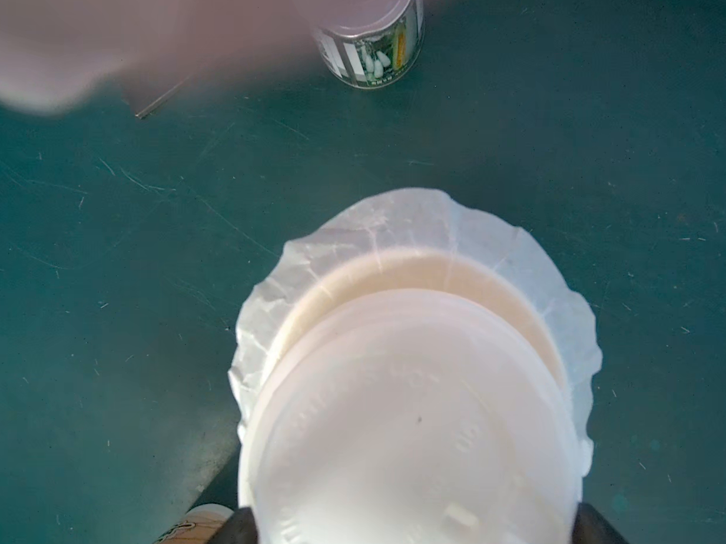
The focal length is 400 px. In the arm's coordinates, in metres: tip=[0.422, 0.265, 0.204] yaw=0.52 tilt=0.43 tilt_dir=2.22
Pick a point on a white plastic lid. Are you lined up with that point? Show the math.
White plastic lid: pixel (413, 457)
Spot straight below the gripper: (404, 542)
Gap right in the picture ≈ 0.002 m
Gap up in the picture ≈ 0.022 m
Picture right, in the arm's axes = (cos(yaw), sin(yaw)) = (cos(0.52), sin(0.52)) = (0.868, 0.497)
Picture up, in the arm's axes = (-sin(yaw), cos(yaw)) = (-0.497, 0.868)
Move = gap right * picture right + gap up * picture up = 0.002 * (0.868, 0.497) + 0.022 * (-0.497, 0.868) = (-0.009, 0.020) m
Target = tip + move = (0.422, 0.265) + (-0.009, 0.020) = (0.413, 0.285) m
Distance to move = sqrt((-0.009)^2 + 0.020^2) = 0.022 m
Lined up (within 0.02 m)? 0.022 >= 0.02, so no
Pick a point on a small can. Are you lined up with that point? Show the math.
Small can: pixel (370, 40)
Spot straight below the gripper: (404, 542)
Gap right in the picture ≈ -0.028 m
Gap up in the picture ≈ 0.192 m
Picture right, in the arm's axes = (cos(yaw), sin(yaw)) = (cos(0.52), sin(0.52)) = (0.868, 0.497)
Picture up, in the arm's axes = (-sin(yaw), cos(yaw)) = (-0.497, 0.868)
Move = gap right * picture right + gap up * picture up = -0.028 * (0.868, 0.497) + 0.192 * (-0.497, 0.868) = (-0.120, 0.153) m
Target = tip + move = (0.422, 0.265) + (-0.120, 0.153) = (0.302, 0.418) m
Distance to move = sqrt((-0.120)^2 + 0.153^2) = 0.194 m
Lined up (within 0.02 m)? 0.194 >= 0.02, so no
